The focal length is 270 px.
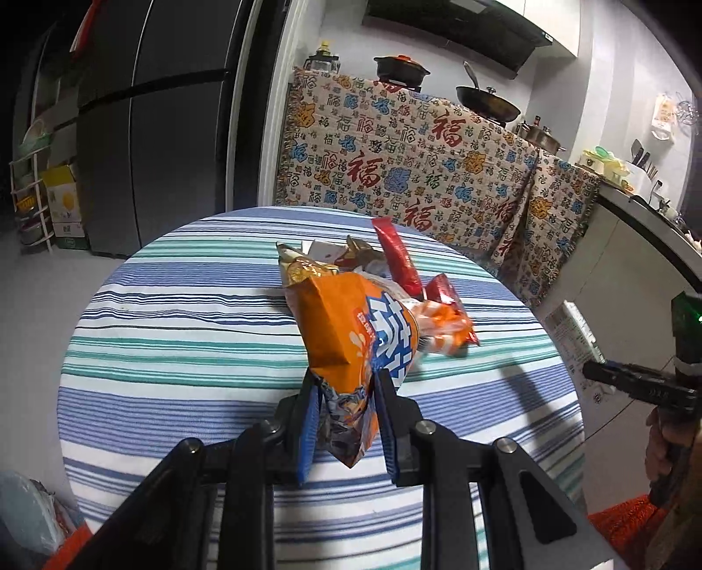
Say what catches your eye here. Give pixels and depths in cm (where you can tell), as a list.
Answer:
- round worktop (184, 333): 22.8 cm
- orange crisp packet (351, 333): 10.1 cm
- black pot (402, 68)
- patterned cloth (408, 162): 81.2 cm
- dark refrigerator (158, 123): 59.7 cm
- white wire rack (31, 197)

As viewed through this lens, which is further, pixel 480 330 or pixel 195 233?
pixel 195 233

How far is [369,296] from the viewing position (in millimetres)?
124

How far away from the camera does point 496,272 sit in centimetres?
102.4

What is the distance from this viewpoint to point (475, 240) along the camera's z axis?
1.01 m

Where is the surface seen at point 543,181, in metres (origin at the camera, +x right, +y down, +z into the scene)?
(0.757, -0.475, 0.743)

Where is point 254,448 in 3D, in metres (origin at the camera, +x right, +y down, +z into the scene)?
(-0.025, 0.040, 0.065)

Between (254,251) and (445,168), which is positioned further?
(445,168)

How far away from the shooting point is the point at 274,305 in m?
0.29

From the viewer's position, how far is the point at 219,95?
0.58 m

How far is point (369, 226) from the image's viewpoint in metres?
0.51

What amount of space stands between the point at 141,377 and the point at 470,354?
13.45 inches

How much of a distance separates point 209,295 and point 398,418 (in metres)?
0.26

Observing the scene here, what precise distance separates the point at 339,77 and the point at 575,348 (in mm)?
895

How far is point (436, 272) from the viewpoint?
427 mm

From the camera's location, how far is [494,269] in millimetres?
1020

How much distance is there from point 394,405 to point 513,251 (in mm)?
1115

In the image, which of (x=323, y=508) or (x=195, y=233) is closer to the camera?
(x=323, y=508)
